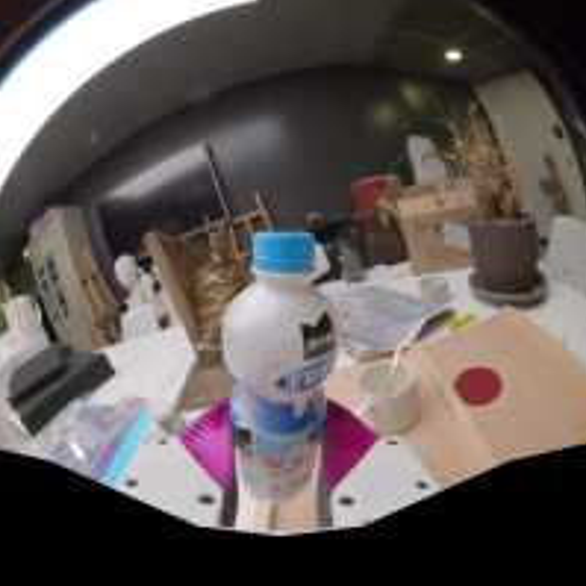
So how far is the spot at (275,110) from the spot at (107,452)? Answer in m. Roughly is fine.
Roughly 2.9 m in a straight line.
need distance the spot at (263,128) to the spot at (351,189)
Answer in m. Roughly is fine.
I'd say 1.1 m.
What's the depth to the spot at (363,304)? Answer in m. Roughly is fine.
That's 0.7 m.
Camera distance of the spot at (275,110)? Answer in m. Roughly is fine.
2.1 m.
